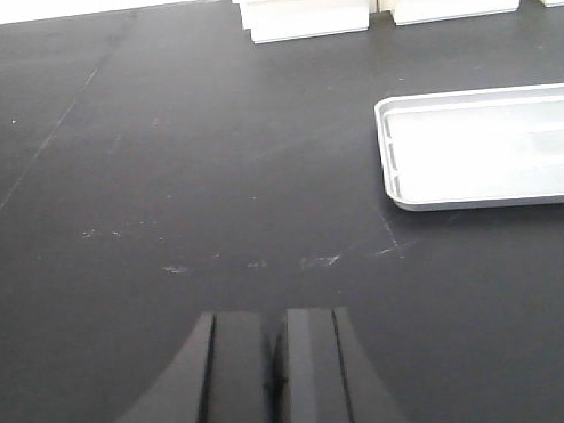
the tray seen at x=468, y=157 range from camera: 386 mm.
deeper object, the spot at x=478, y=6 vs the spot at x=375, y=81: The spot at x=478, y=6.
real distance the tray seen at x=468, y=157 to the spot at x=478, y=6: 280 mm.
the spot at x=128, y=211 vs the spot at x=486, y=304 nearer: The spot at x=486, y=304.
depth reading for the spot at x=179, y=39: 682 mm.
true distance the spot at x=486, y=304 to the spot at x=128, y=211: 245 mm.
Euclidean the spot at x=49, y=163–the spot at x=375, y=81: 292 mm.
